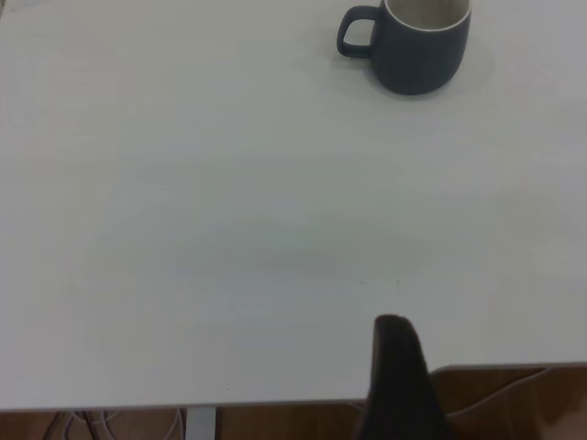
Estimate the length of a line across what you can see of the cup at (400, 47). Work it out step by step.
Actual span ≈ 12.3 cm
Opposite edges: (337, 47), (464, 47)
Span in the image = 464 - 337 = 127 px
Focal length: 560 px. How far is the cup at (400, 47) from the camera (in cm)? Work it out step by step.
Depth = focal length * actual span / span in the image = 560 * 12.3 / 127 = 54.2 cm
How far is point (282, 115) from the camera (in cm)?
56.0
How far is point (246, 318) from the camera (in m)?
0.470
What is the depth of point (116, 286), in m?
0.485
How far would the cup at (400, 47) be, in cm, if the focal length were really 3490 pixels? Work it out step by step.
Depth = focal length * actual span / span in the image = 3490 * 12.3 / 127 = 338.0 cm
